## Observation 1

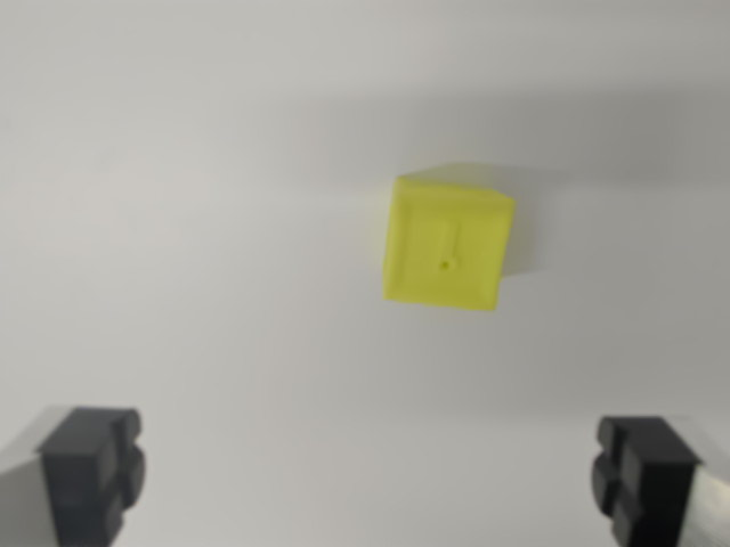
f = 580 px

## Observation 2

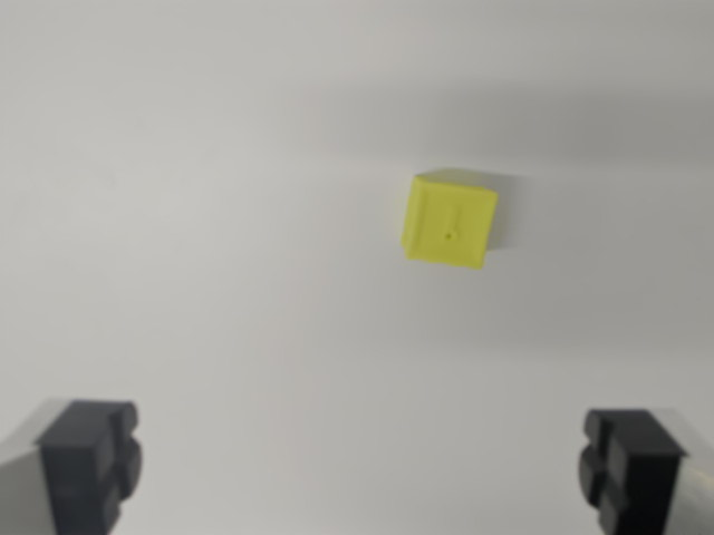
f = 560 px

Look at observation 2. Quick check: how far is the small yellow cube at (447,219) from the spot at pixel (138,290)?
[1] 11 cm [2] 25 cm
[2] 25 cm
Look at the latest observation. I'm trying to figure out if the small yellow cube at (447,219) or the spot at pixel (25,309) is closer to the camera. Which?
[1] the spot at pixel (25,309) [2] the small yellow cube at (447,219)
[2] the small yellow cube at (447,219)
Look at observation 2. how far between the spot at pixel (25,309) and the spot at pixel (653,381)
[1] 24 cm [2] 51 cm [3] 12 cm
[2] 51 cm
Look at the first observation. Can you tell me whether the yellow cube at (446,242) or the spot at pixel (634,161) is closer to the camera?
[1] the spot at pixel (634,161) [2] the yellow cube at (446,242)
[2] the yellow cube at (446,242)
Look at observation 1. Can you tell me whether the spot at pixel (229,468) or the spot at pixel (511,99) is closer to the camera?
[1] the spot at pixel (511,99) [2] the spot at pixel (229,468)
[1] the spot at pixel (511,99)
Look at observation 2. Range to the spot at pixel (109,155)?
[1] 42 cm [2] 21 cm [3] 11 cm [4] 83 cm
[1] 42 cm
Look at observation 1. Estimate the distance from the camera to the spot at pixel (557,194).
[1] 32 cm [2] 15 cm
[1] 32 cm
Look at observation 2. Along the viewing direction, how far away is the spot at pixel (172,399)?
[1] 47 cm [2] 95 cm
[1] 47 cm
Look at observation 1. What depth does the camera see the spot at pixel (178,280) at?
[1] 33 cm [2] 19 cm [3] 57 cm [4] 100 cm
[1] 33 cm
